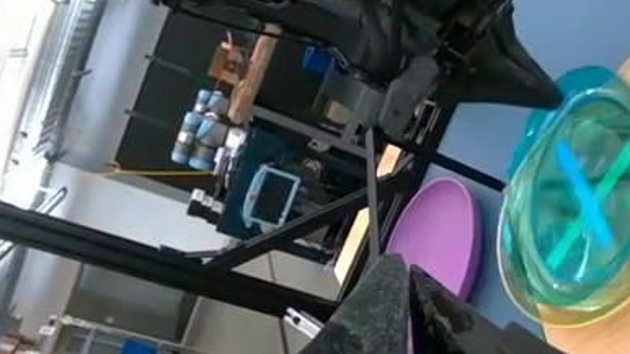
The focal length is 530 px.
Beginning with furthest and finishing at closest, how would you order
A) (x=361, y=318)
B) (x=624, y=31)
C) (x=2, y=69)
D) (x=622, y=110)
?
(x=2, y=69) → (x=624, y=31) → (x=622, y=110) → (x=361, y=318)

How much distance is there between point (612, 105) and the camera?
0.34 m

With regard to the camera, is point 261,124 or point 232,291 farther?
point 261,124

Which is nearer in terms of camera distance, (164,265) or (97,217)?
(164,265)

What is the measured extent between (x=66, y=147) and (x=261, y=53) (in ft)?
8.30

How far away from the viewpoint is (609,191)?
1.073 feet

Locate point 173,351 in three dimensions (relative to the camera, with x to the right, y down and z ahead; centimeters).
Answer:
(-119.9, 149.1, 455.5)

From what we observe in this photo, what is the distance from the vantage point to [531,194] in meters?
0.38

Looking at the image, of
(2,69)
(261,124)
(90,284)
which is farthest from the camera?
(90,284)

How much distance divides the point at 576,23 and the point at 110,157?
172.92 inches

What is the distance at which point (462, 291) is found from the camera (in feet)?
1.62

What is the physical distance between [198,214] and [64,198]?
83.05 inches

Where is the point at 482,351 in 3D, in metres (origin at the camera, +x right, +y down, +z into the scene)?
(0.021, 0.022, 0.064)

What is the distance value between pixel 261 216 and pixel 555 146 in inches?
93.46

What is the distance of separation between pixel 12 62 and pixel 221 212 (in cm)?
225.5

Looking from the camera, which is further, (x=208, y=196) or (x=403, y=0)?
(x=208, y=196)

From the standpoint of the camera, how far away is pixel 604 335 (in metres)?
0.30

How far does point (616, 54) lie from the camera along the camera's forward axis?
0.43 metres

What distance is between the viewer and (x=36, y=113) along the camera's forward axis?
13.623 feet

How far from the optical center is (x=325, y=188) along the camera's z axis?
2996mm

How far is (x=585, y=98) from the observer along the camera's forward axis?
357 millimetres

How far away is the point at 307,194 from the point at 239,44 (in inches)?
37.47

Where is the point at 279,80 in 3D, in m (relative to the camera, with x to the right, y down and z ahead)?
(-0.221, -0.618, 3.425)
